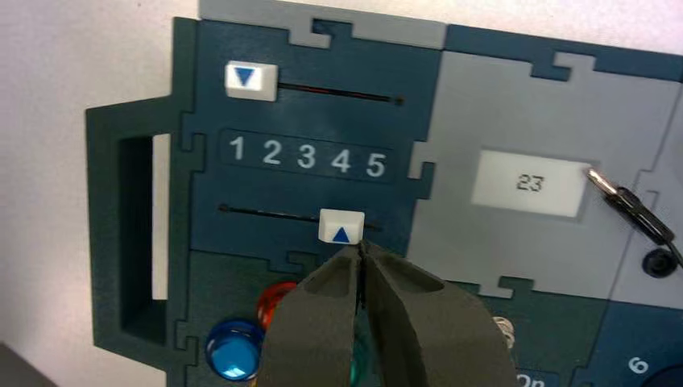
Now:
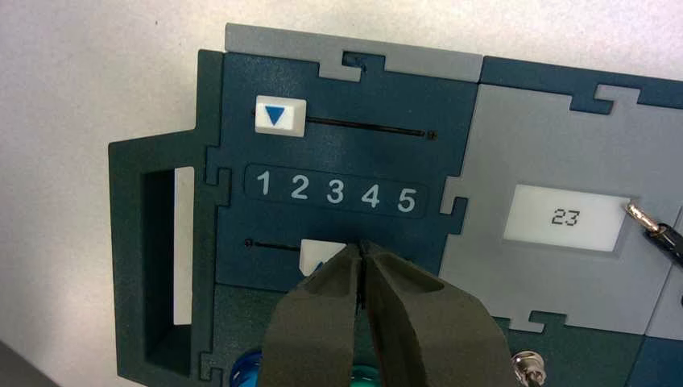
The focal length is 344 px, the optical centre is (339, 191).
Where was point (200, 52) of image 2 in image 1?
[175, 19]
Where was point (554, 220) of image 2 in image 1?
[519, 186]
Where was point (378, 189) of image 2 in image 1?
[348, 153]
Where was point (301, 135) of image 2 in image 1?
[273, 100]
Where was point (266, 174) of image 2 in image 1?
[239, 139]
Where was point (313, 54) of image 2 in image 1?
[284, 21]
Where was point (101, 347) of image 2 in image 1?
[83, 331]
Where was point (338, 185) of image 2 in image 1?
[309, 149]
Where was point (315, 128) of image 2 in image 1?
[285, 94]
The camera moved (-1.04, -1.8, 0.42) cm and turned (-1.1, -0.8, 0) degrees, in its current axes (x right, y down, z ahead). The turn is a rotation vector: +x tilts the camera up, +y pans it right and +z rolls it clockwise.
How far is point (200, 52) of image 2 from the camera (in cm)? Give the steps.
In image 1: (175, 19)
Lens distortion: small
Corrected for the turn = (175, 19) rotated by (1.1, 0.8, 0) degrees = (179, 12)
Parallax in y = 12 − 52 = -40 px
Pixels from centre = 12 − 191 = -179 px
Depth = (focal length × move down − pixels from centre × move ahead) ÷ parallax = (344 × (-1.8) − (-179) × 0.42) ÷ (-40) = (-619.2 − (-75.18)) ÷ (-40) = -544.02 ÷ (-40) = 13.6 cm
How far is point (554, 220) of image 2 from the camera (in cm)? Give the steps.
In image 1: (519, 186)
Lens distortion: small
Corrected for the turn = (519, 186) rotated by (1.1, 0.8, 0) degrees = (525, 179)
Parallax in y = 179 − 220 = -41 px
Pixels from centre = 179 − 191 = -12 px
Depth = (focal length × move down − pixels from centre × move ahead) ÷ parallax = (344 × (-1.8) − (-12) × 0.42) ÷ (-41) = (-619.2 − (-5.04)) ÷ (-41) = -614.16 ÷ (-41) = 15.0 cm
